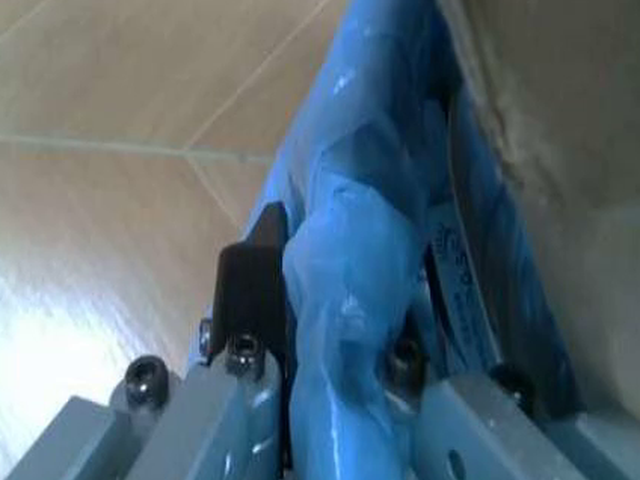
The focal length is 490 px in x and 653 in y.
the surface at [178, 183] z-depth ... 12 inches
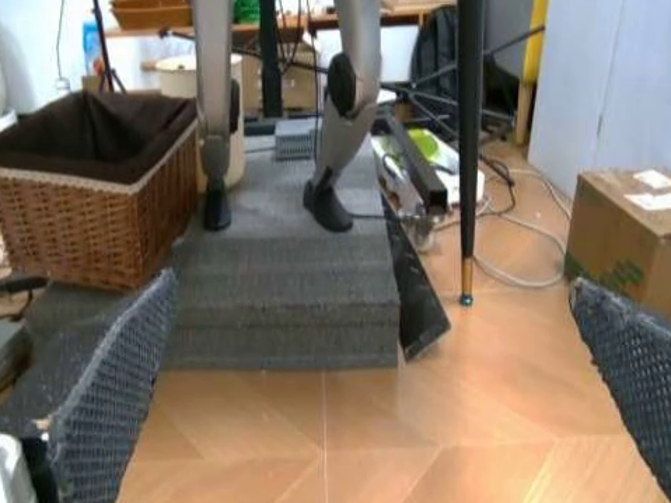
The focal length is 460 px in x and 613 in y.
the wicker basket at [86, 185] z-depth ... 32 inches
